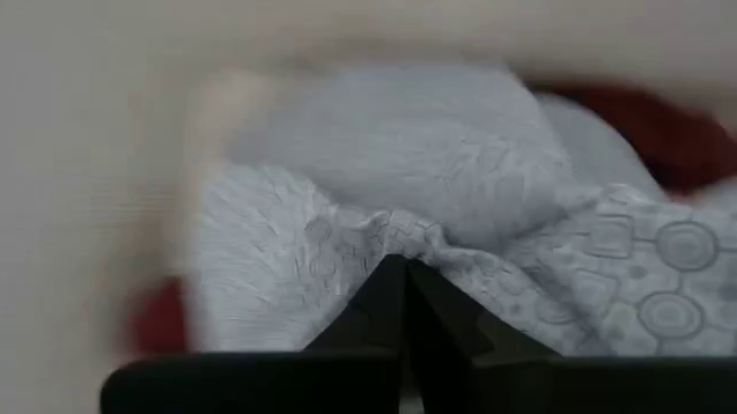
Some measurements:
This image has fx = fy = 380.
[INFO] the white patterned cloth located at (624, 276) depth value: 9.5cm
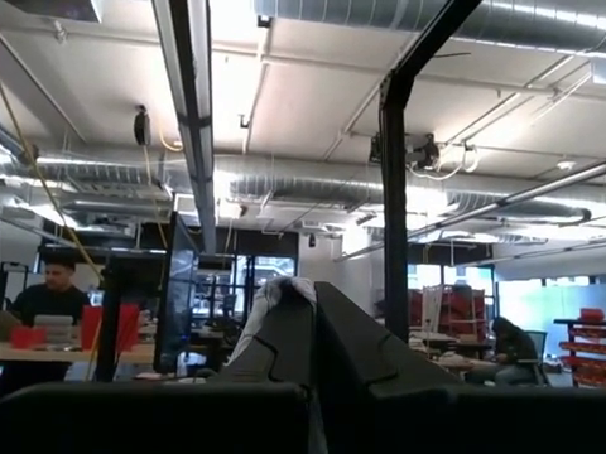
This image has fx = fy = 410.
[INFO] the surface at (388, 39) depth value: 276.0cm
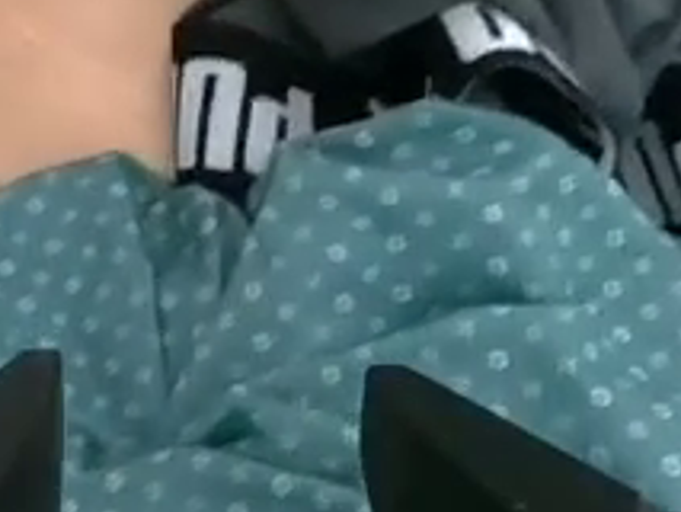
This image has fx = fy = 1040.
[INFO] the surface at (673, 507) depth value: 19.0cm
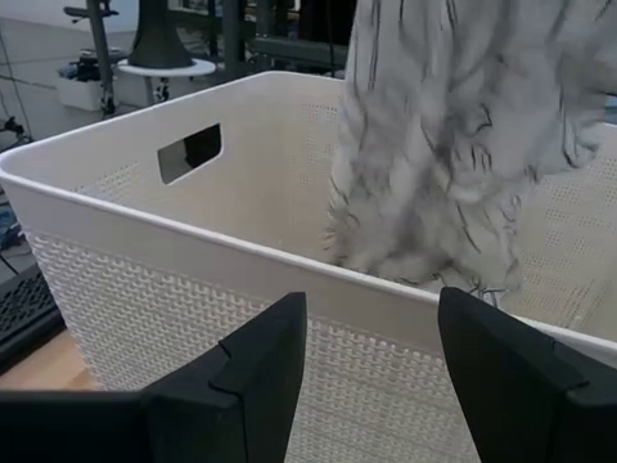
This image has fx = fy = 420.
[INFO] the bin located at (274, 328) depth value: 7.9cm
